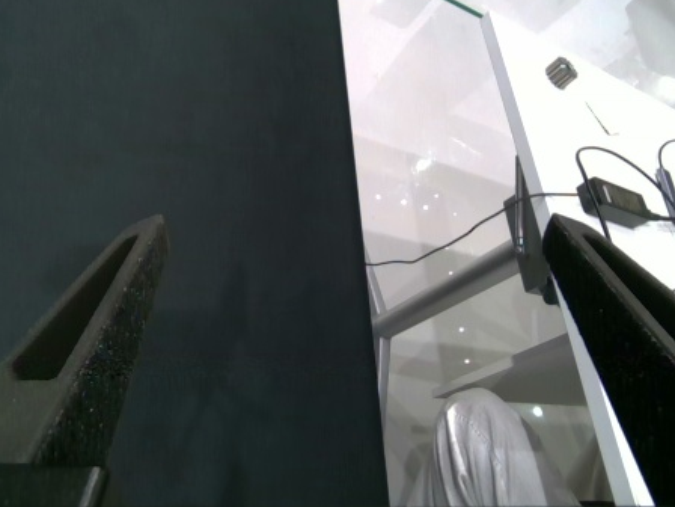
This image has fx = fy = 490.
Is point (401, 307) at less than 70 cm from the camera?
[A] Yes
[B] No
[B]
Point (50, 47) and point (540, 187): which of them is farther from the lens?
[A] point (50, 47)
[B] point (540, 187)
[B]
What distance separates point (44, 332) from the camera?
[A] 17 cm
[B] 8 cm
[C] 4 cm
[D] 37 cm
[B]
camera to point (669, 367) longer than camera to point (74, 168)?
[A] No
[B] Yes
[A]
